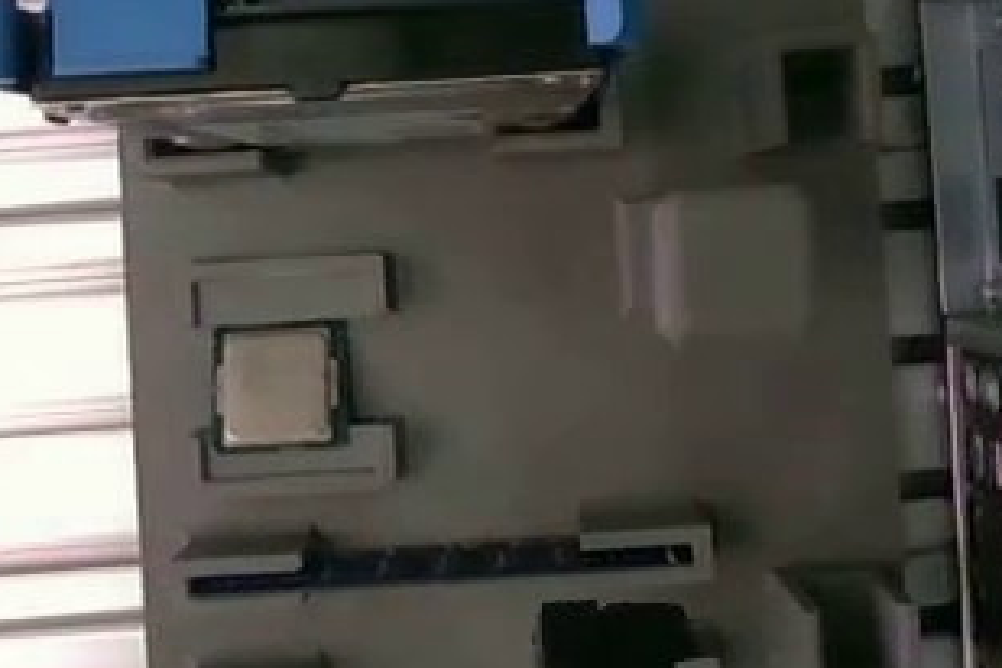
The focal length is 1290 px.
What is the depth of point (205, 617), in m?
0.364
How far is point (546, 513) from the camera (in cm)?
36.8
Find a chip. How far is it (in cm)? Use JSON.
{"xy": [277, 390], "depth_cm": 35.8}
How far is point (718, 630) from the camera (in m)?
0.367
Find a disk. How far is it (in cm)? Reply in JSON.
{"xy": [316, 40], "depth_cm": 22.4}
